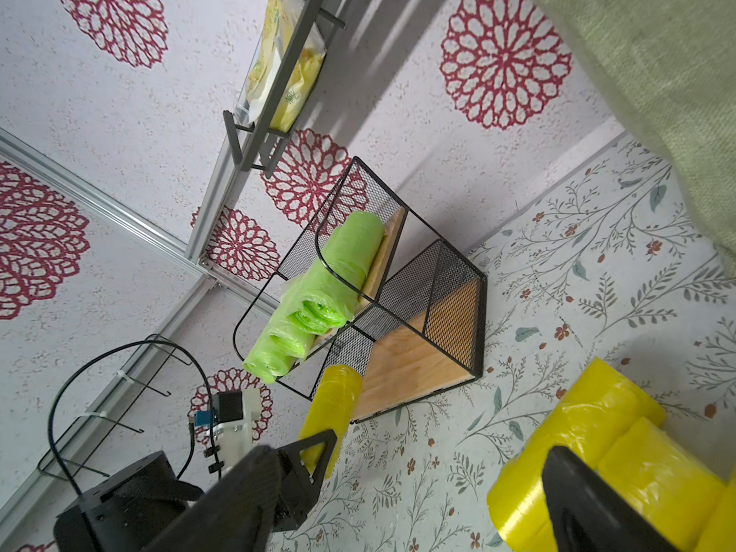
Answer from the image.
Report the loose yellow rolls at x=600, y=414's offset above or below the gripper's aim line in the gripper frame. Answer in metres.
down: 0.081 m
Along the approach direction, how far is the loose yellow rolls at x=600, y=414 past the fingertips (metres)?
0.094 m
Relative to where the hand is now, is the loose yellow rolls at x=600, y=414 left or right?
right
